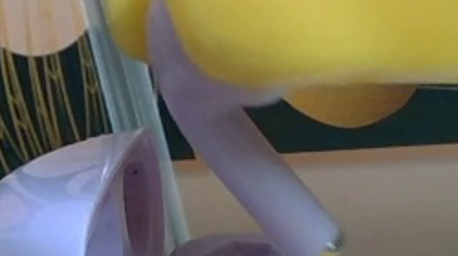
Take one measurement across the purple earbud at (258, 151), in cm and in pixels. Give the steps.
True size ≈ 2.7 cm
Endpoints: (148, 21), (335, 243)
Size in the image = √((335 - 148)² + (243 - 21)²) = 290 px
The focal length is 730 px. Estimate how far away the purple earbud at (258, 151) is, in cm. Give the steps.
Distance from the camera = focal length × true size / size in the image = 730 × 2.7 / 290 = 6.8 cm
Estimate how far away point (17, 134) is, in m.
0.703
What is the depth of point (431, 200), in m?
0.748
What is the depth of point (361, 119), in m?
0.759
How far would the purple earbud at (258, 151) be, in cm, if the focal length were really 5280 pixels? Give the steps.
Distance from the camera = focal length × true size / size in the image = 5280 × 2.7 / 290 = 49.2 cm
